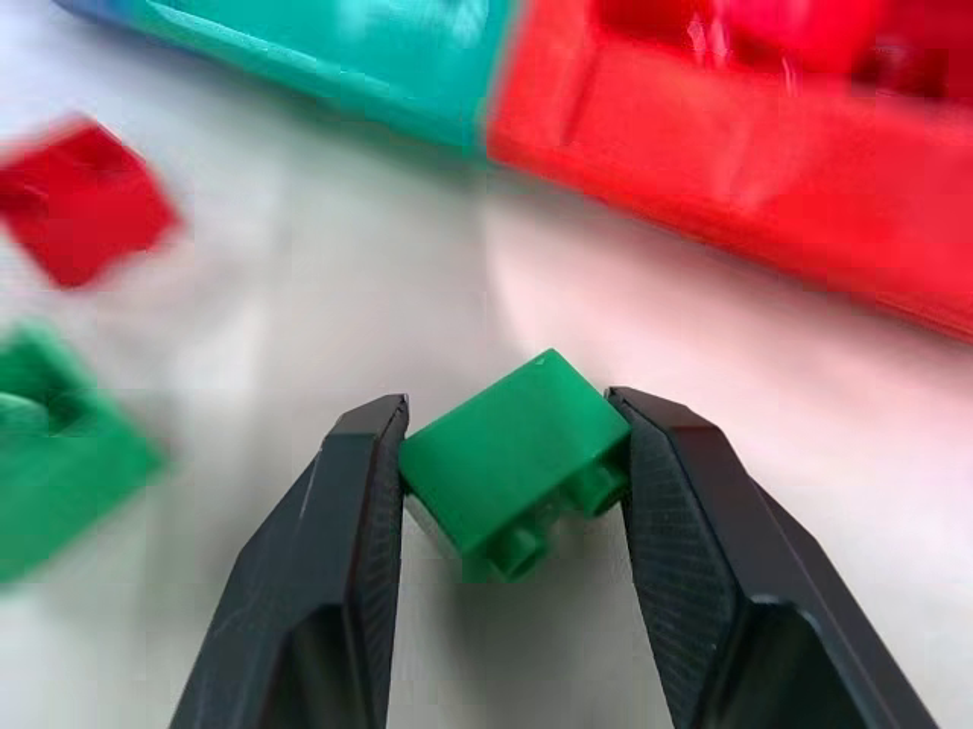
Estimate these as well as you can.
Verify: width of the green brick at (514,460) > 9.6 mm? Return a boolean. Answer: True
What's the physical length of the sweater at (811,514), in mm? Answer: I can't find the sweater in this picture.
